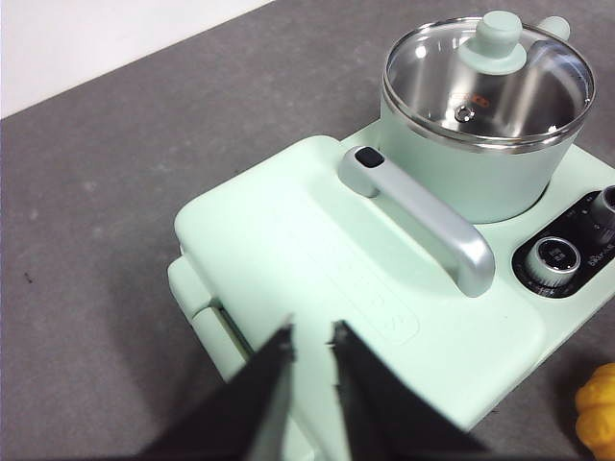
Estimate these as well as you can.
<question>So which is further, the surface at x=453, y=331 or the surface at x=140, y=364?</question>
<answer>surface at x=140, y=364</answer>
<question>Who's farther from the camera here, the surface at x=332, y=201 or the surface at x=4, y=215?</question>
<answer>surface at x=4, y=215</answer>
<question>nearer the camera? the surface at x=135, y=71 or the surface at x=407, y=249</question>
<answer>surface at x=407, y=249</answer>
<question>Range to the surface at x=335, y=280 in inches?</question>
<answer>12.0</answer>
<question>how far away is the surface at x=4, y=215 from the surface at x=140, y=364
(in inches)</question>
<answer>10.0</answer>
